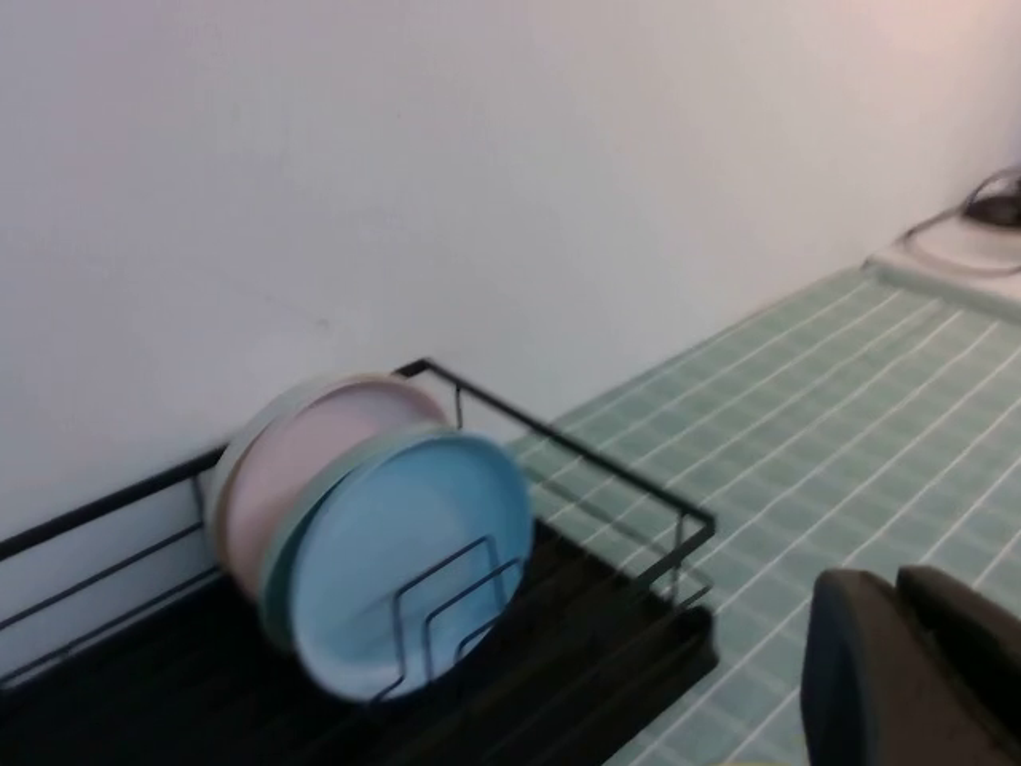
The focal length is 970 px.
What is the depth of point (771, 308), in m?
1.148
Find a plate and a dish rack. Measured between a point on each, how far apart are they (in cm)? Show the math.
Plate: pixel (444, 493), depth ≈ 61.1 cm
Dish rack: pixel (179, 682), depth ≈ 63.8 cm
Offset in the image plane ≈ 21.4 cm
Depth offset = 63.8 - 61.1 = 2.7 cm
Distance = sqrt(offset in the image plane^2 + depth offset^2) = sqrt(21.4^2 + 2.7^2) = 21.6 cm
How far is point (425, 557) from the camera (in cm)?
61.4
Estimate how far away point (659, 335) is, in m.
1.029
